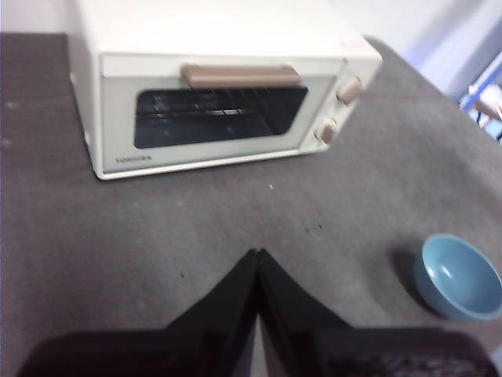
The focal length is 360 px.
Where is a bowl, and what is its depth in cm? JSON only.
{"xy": [456, 276], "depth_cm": 50.9}
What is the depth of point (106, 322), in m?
0.36
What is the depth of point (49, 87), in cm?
54.4
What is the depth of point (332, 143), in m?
0.66
